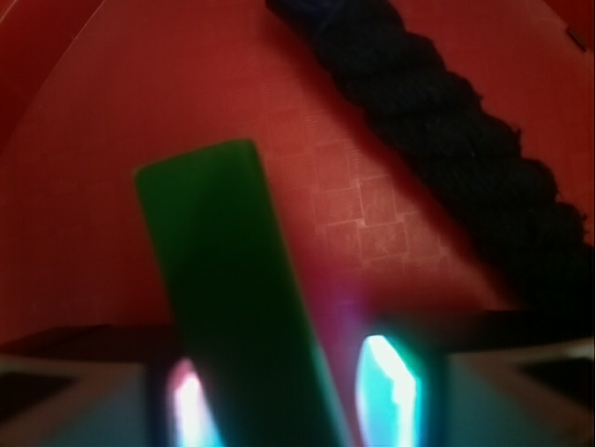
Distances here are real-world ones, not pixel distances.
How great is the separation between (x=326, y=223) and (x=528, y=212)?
0.043 meters

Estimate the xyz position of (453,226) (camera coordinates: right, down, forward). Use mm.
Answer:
(39, 0, 69)

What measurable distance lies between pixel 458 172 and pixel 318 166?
0.030 metres

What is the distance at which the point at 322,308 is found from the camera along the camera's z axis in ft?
0.231

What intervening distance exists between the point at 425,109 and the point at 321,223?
0.032 meters

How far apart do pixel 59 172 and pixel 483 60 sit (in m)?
0.106

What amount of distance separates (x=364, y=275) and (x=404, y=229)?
0.045 feet

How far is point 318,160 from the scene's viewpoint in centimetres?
7.0

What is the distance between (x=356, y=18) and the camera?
0.204 feet

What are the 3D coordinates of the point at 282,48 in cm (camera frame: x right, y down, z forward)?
(0.0, -4.2, 7.0)

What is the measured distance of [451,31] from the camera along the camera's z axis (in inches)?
2.67

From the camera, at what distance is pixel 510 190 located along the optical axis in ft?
0.198

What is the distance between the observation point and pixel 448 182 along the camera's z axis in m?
0.064

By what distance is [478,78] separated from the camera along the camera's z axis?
0.068 metres

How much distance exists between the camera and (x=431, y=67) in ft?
0.205

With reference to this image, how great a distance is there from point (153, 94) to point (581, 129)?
10.5 centimetres

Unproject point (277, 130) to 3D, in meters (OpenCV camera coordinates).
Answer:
(-0.001, -0.022, 0.071)

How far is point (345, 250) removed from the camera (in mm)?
70
